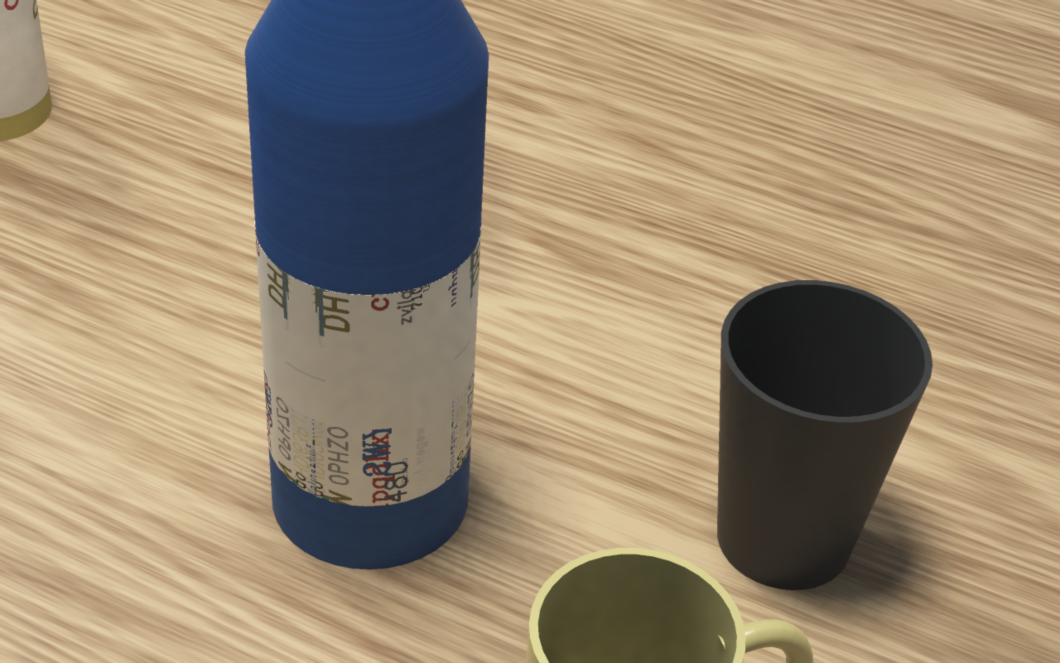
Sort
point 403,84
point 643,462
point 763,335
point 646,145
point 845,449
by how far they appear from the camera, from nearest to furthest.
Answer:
point 403,84 → point 845,449 → point 763,335 → point 643,462 → point 646,145

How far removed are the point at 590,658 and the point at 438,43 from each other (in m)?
0.236

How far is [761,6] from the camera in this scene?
1.128 m

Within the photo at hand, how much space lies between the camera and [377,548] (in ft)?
2.469

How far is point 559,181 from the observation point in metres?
0.977

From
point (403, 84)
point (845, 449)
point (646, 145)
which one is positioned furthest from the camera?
point (646, 145)

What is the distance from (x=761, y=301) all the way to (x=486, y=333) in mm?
185

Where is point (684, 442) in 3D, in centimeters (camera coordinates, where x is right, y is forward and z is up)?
(7.2, 83.0, -5.2)

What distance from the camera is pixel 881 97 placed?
1.058 meters

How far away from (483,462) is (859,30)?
1.483ft

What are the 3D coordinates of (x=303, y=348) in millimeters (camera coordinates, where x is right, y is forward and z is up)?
(-88, 685, -7)

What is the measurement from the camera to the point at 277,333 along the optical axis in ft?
2.271

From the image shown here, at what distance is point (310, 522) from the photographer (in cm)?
75.1

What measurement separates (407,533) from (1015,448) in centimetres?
29.7

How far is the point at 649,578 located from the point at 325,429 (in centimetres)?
15.1

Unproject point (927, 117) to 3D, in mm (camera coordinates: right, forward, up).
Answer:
(234, 1044, 126)

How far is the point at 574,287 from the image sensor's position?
910 mm

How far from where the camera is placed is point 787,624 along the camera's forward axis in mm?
634

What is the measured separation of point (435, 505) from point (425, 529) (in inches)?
0.53

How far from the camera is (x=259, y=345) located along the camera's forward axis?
0.864m

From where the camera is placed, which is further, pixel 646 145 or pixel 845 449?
pixel 646 145

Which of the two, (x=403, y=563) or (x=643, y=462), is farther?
(x=643, y=462)

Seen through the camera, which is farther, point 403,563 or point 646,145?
point 646,145
